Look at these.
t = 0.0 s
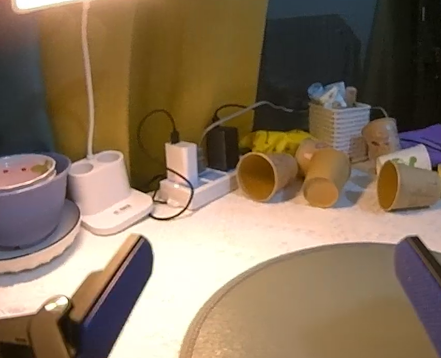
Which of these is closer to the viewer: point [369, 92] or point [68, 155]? point [68, 155]
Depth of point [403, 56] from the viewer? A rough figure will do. 1023 millimeters
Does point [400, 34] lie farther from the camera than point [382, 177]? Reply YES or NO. YES
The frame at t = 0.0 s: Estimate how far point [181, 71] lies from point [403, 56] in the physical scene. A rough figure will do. 1000 millimeters
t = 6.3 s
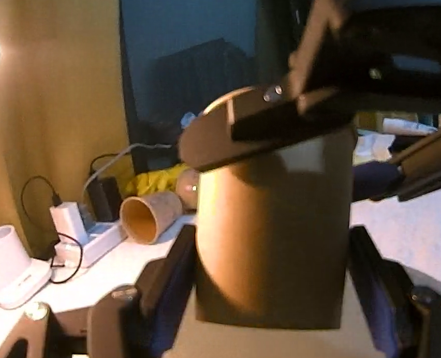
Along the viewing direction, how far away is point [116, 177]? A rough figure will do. 548 millimeters
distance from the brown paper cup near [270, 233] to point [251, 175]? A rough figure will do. 19 millimeters
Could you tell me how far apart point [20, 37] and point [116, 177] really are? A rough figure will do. 293 millimeters
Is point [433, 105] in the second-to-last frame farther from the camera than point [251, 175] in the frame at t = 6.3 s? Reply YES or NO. YES
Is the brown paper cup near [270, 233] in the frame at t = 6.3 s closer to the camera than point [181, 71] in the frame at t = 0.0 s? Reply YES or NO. YES
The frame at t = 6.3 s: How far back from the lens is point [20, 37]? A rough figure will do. 384 millimeters
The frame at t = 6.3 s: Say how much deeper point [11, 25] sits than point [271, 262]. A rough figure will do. 282 millimeters
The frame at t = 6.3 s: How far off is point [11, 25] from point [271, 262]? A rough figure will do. 511 millimeters
